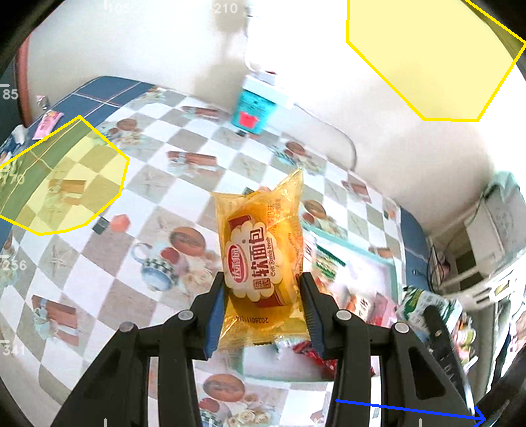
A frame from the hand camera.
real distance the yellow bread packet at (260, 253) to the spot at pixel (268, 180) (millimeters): 291
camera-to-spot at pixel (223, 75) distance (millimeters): 383
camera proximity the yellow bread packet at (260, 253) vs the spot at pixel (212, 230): yellow bread packet at (260, 253)
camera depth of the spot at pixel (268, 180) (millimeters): 373
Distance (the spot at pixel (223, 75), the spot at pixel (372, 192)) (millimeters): 496
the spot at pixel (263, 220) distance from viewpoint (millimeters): 103
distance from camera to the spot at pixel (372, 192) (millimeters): 497
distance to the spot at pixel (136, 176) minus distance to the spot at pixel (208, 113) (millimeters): -143
